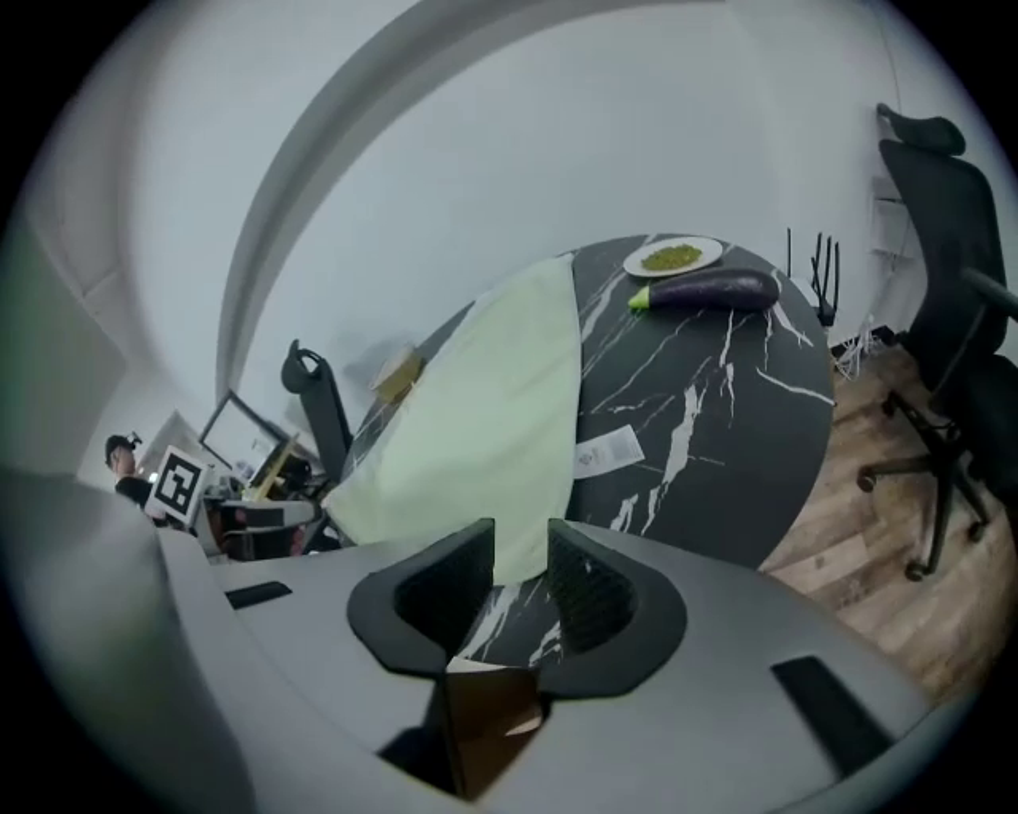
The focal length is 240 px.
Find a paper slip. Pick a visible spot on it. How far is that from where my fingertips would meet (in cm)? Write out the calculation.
Where the fingertips would meet: at (502, 518), depth ≈ 10.7 cm
Paper slip: at (608, 452), depth ≈ 17.4 cm
Ahead = object depth - fingertip depth = 17.4 - 10.7 = 6.7 cm
Right of the fingertips ≈ 7.6 cm
Down from the fingertips ≈ -1.7 cm
Straight-line distance = sqrt(ahead^2 + right^2 + down^2) = sqrt(6.7^2 + 7.6^2 + (-1.7)^2) = 10.3 cm
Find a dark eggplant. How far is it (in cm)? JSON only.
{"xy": [707, 290], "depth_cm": 19.7}
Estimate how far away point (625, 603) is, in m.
0.055
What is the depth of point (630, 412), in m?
0.186
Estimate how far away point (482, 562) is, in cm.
9.1
